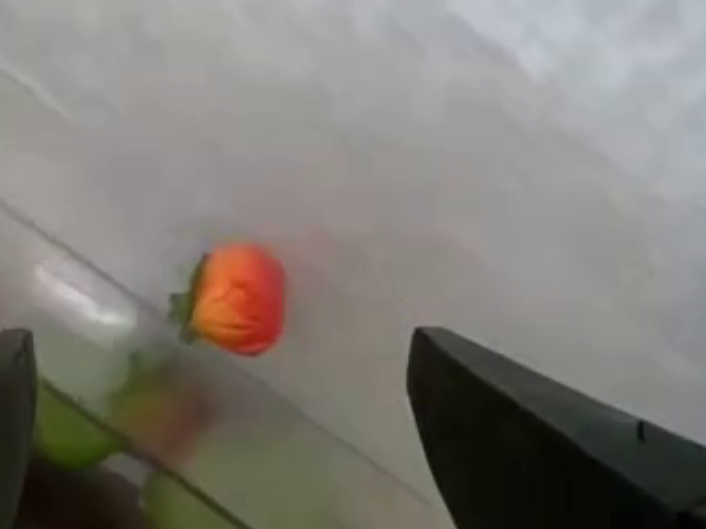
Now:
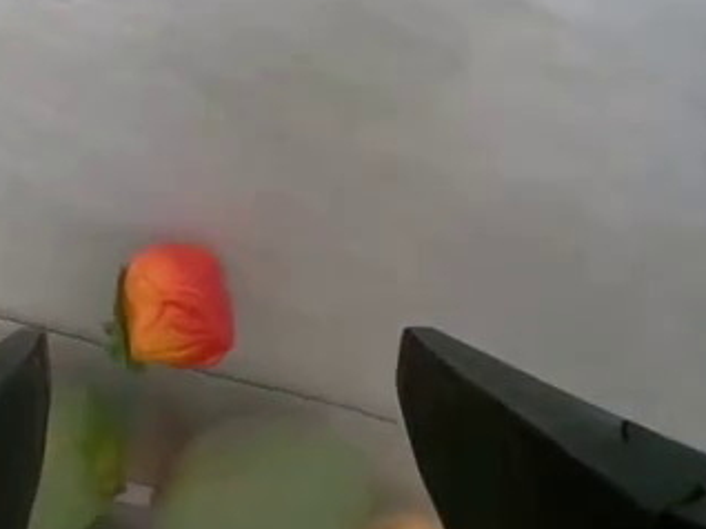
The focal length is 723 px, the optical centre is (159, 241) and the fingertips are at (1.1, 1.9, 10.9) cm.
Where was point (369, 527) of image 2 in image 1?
out of view
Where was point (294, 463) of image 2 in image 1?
[289, 467]
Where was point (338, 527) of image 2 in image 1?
out of view
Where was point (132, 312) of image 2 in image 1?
[205, 285]
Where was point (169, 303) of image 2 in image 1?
[238, 285]
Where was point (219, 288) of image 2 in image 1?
[279, 290]
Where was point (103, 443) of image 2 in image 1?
[130, 400]
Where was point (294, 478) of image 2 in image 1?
[285, 478]
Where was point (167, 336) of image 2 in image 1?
[227, 313]
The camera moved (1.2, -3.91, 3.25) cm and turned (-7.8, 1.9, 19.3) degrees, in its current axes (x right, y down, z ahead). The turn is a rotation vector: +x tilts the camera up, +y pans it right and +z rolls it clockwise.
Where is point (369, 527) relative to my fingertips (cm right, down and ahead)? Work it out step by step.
Match in image 1: out of view, so can't triangulate
Estimated depth ~ 20.3 cm
Right of the camera = (x - centre x) * depth / focal length = (369 - 159) * 20.3 / 723 = 5.9 cm
Down from the camera = (y - centre y) * depth / focal length = (527 - 241) * 20.3 / 723 = 8.0 cm
Offset = (right, down, depth) - fingertips = (5.9, 8.0, 20.3) - (1.1, 1.9, 10.9) = (4.8, 6.1, 9.4) cm
Would the fingertips close on that exact spot? no
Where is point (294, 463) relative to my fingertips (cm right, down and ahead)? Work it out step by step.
Match in image 1: (289, 467)
Lens distortion: small
Corrected for the turn = (289, 467) rotated by (7.8, -1.9, -19.3) degrees = (310, 314)
Parallax in y = 314 - 463 = -149 px
Pixels from centre = 314 - 241 = 73 px
Depth = (focal length * move down - pixels from centre * move ahead) / parallax = (723 * (-3.91) - 73 * 3.25) / (-149) = (-2826.93 - 237.25) / (-149) = -3064.18 / (-149) = 20.6 cm
Right of the camera = (x - centre x) * depth / focal length = (294 - 159) * 20.6 / 723 = 3.8 cm
Down from the camera = (y - centre y) * depth / focal length = (463 - 241) * 20.6 / 723 = 6.3 cm
Offset = (right, down, depth) - fingertips = (3.8, 6.3, 20.6) - (1.1, 1.9, 10.9) = (2.7, 4.4, 9.7) cm
Would the fingertips close on that exact spot? no
